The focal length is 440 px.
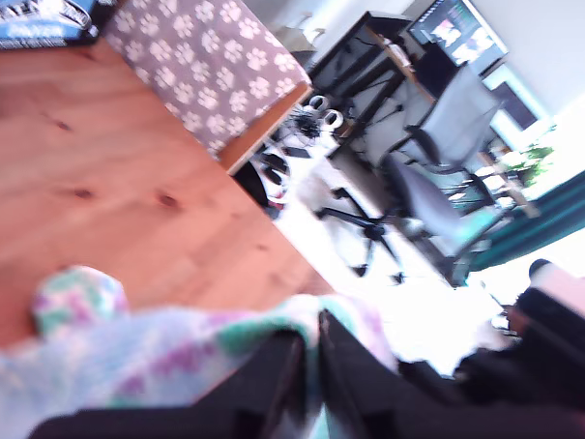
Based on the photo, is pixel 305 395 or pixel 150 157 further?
pixel 150 157

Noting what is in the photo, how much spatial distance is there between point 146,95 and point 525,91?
287.3 centimetres

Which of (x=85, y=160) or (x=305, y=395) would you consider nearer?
(x=305, y=395)

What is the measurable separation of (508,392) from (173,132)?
59.1 centimetres

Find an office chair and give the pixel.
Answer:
[421, 192]

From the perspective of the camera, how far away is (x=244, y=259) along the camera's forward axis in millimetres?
626

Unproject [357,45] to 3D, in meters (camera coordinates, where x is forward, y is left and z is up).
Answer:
(2.642, -0.388, 1.037)

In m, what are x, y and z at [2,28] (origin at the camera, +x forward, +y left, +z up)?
(0.507, 0.332, 0.218)

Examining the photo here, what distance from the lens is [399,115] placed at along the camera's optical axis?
294.9 cm

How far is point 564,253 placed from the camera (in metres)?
2.97

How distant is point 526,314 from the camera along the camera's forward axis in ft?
0.67

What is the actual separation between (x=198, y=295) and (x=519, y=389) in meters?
0.38

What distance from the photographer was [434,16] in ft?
9.31

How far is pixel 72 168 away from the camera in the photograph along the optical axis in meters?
0.50

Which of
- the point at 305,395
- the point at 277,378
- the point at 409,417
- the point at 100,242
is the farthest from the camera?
the point at 100,242

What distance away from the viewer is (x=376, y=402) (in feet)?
0.26

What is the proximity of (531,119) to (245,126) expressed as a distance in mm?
2786

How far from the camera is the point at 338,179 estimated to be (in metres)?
2.99
